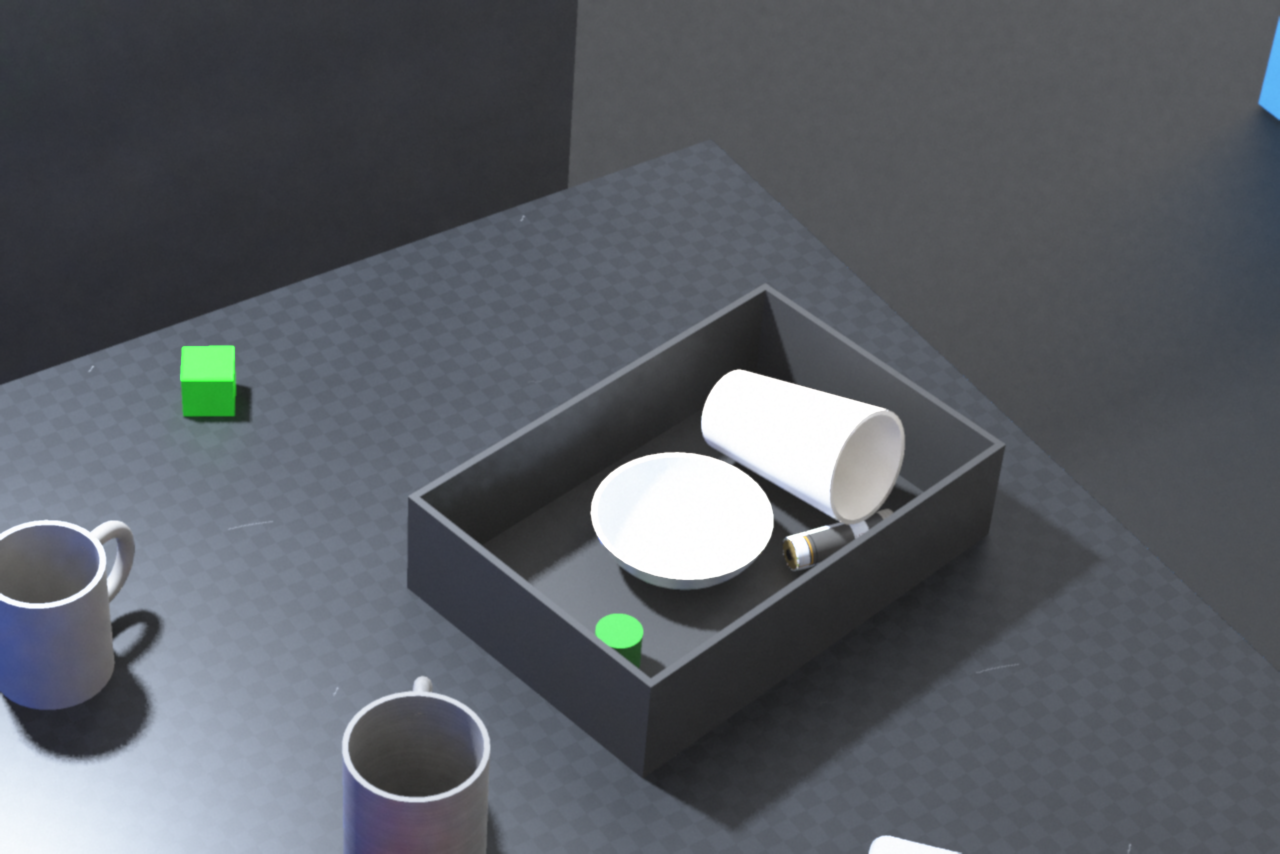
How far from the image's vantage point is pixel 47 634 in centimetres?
162.8

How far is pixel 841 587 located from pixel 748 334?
232 millimetres

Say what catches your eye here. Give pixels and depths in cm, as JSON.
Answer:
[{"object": "mug", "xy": [66, 632], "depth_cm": 163.2}, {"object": "cup", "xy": [807, 442], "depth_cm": 175.9}]

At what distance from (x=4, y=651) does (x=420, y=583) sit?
0.25 meters

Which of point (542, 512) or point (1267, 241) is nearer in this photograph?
point (542, 512)

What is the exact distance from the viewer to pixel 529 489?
1789mm

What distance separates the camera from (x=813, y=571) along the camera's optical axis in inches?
66.16

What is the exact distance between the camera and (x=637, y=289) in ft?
6.49

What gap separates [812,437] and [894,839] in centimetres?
26.3

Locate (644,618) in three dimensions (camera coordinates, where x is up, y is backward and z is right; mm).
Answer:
(-113, -1745, 3)

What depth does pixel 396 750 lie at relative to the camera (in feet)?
5.23

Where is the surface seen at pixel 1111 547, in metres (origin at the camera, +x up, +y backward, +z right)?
(-0.074, -1.819, 0.290)

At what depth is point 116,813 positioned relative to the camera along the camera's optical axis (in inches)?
63.58

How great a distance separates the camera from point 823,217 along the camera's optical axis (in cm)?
338.5

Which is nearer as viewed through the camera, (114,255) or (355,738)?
(355,738)

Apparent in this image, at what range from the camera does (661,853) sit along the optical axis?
1.62 m

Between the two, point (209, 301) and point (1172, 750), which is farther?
point (209, 301)

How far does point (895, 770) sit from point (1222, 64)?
7.124 ft
